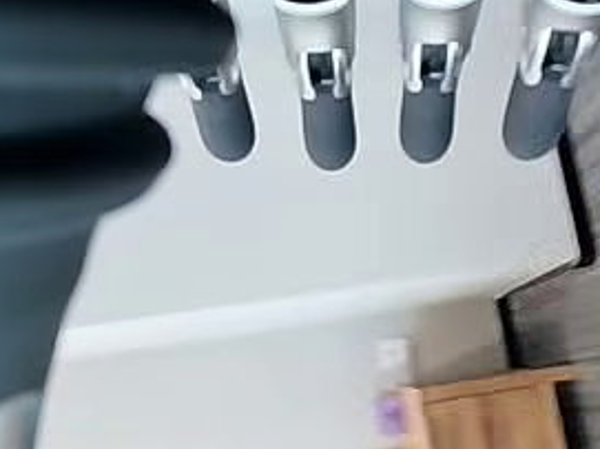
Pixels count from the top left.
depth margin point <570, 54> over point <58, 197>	2.2 inches
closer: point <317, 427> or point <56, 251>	Point <56, 251>
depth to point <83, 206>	3.1 inches
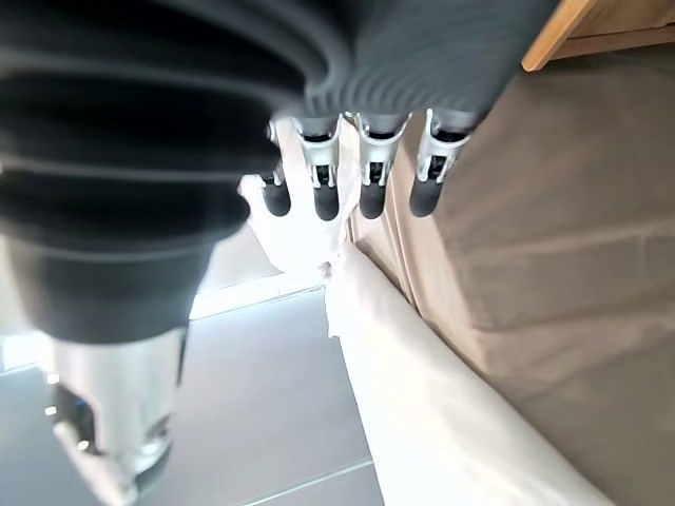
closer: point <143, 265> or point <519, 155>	Point <143, 265>
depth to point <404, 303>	20.0 inches
